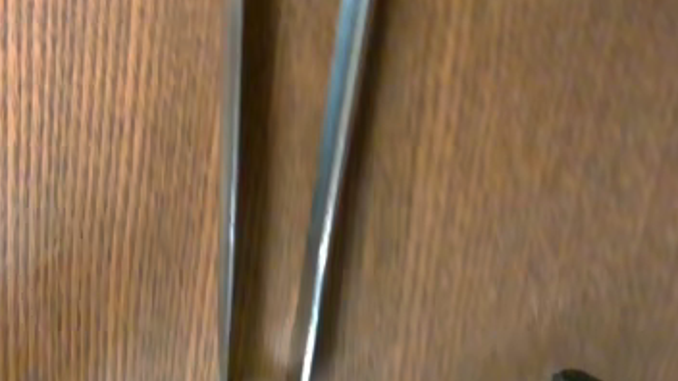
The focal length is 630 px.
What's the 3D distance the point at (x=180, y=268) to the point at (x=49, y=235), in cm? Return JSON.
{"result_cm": 3.5}
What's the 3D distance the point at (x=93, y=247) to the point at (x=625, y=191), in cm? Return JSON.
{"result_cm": 13.8}
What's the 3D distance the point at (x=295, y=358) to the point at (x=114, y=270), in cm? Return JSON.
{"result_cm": 5.6}
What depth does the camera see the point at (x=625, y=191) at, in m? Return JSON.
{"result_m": 0.171}
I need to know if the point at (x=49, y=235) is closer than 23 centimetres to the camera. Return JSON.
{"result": true}
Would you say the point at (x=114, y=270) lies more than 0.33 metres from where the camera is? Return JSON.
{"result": false}
